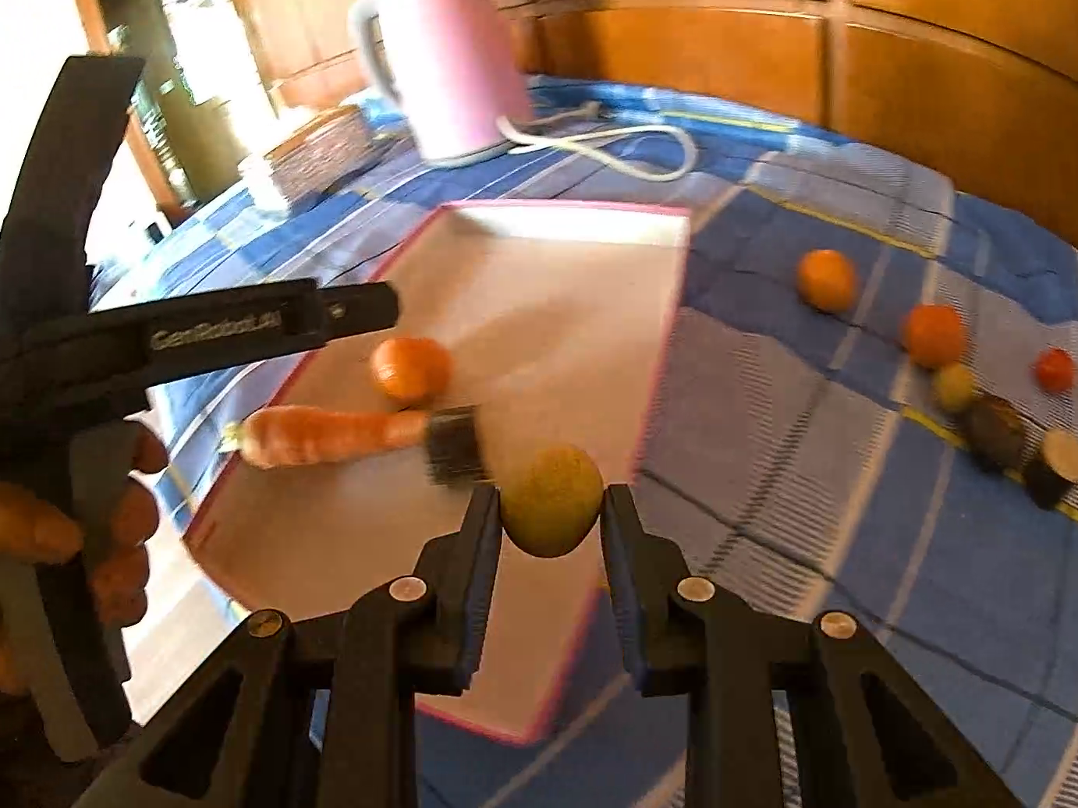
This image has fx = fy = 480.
Left/right direction to push the carrot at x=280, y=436 to the small yellow fruit at x=549, y=506: right.
the small yellow fruit at x=549, y=506 is the destination; in depth from the camera, the carrot goes closer
